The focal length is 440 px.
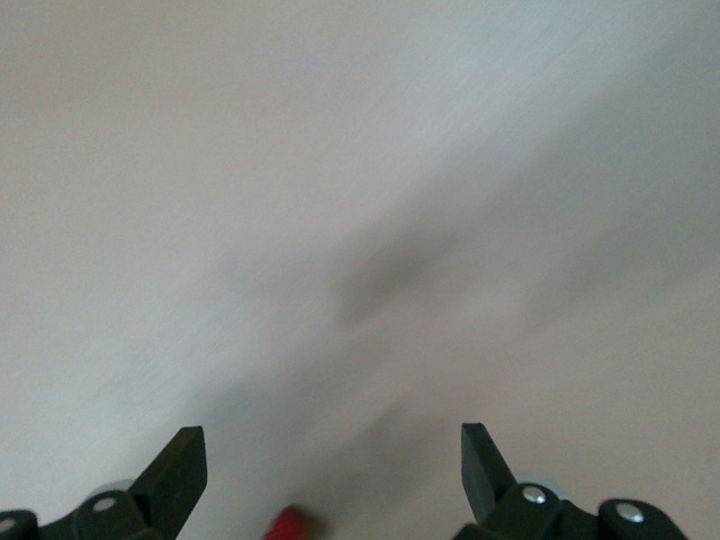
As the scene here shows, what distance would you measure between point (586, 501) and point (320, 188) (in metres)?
0.220

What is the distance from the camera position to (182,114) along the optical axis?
0.211m

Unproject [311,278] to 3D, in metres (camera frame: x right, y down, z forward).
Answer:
(-0.026, 0.003, 0.222)

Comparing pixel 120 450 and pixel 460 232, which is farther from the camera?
pixel 120 450

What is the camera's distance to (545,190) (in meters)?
0.207

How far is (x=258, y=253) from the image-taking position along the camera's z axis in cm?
22.2

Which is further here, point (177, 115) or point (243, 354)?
point (243, 354)

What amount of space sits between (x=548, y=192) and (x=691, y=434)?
0.150 meters

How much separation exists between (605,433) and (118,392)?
0.266 m

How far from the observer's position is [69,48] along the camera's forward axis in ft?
0.685

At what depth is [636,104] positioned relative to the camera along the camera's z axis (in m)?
0.198

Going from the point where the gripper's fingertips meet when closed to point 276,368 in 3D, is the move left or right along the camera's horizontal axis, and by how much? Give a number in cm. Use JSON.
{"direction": "left", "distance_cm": 3.6}

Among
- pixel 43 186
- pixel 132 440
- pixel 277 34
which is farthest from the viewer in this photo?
pixel 132 440

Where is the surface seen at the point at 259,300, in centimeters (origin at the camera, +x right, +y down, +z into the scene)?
(-5.4, 1.5, 22.6)

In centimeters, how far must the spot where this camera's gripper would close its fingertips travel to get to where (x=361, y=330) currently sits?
6.9

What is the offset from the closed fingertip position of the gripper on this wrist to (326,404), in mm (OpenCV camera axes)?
(-9, 12, 71)

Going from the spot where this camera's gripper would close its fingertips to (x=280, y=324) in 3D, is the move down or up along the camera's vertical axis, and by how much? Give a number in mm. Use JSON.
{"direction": "up", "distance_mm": 32}

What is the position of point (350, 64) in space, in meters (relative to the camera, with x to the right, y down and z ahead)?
(-0.006, -0.097, 0.202)

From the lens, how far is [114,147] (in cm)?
21.7

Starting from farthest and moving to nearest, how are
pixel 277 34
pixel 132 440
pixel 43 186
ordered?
pixel 132 440, pixel 43 186, pixel 277 34

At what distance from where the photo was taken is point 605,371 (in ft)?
0.728

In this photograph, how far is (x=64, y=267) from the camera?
0.753 feet

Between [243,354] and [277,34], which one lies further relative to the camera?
[243,354]

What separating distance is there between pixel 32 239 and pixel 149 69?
110mm

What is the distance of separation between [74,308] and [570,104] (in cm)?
27.3

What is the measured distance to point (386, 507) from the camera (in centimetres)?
24.4

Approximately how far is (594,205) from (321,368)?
0.159 m
